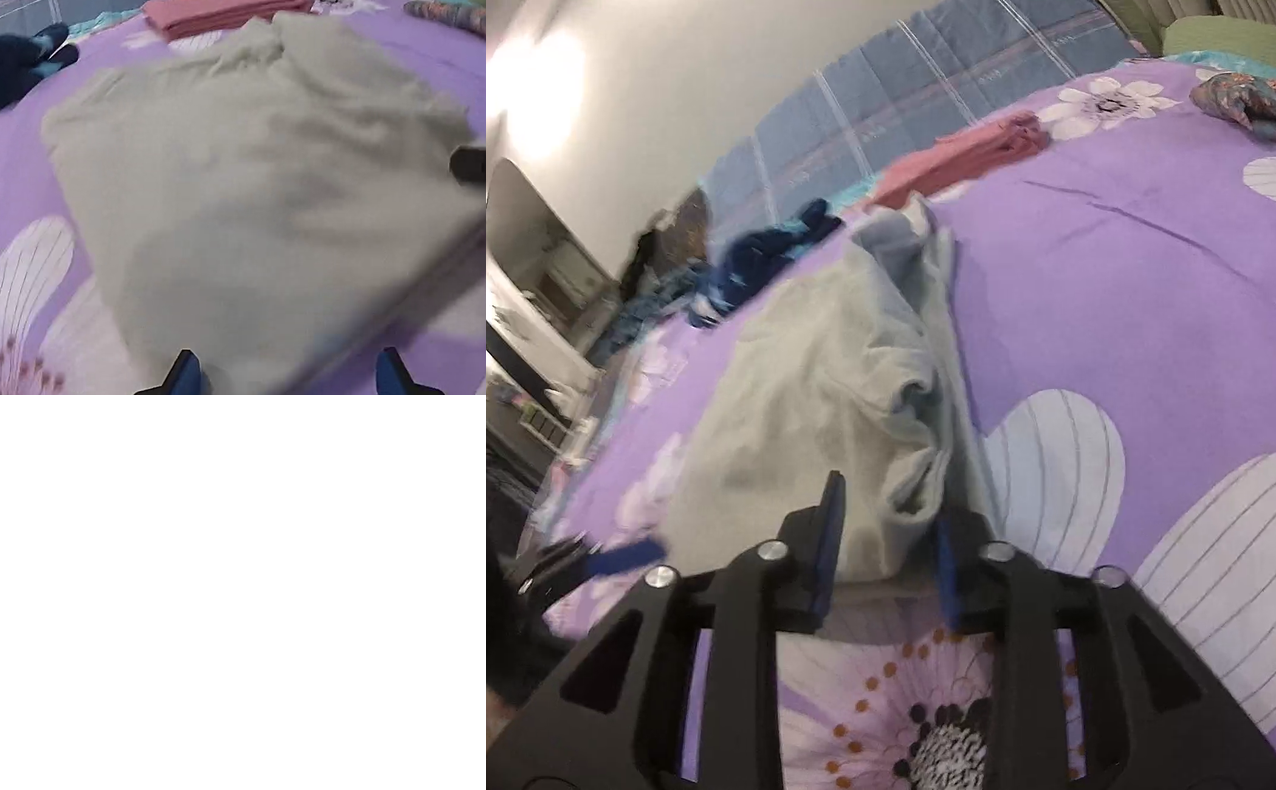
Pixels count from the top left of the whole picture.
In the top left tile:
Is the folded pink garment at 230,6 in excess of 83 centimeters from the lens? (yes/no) no
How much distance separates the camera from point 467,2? 70.8 centimeters
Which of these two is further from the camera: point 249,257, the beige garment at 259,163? the beige garment at 259,163
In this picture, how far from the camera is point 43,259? 17.9 centimeters
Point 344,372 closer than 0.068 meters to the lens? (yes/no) no
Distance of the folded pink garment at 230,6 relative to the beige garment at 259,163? 31.9 centimeters
